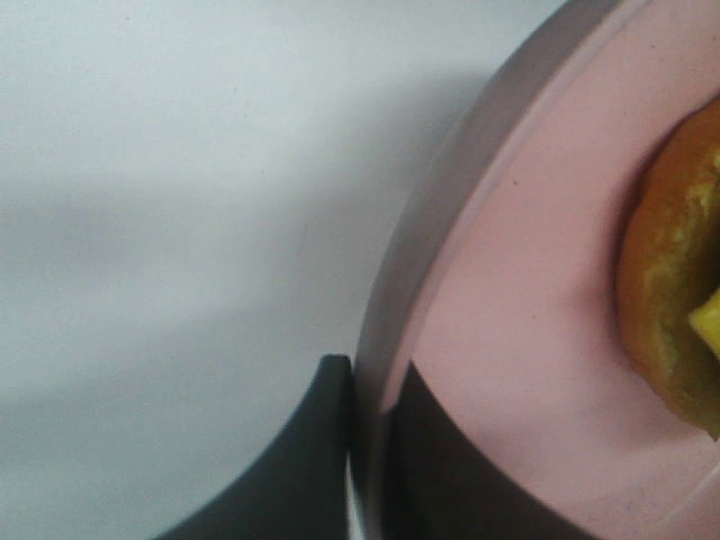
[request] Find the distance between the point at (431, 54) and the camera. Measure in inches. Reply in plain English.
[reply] That's 8.9 inches.
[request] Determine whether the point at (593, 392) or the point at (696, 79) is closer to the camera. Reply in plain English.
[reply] The point at (696, 79).
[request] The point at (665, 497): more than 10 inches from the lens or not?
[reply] no
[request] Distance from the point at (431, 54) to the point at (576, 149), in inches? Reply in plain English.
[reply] Roughly 4.8 inches in a straight line.
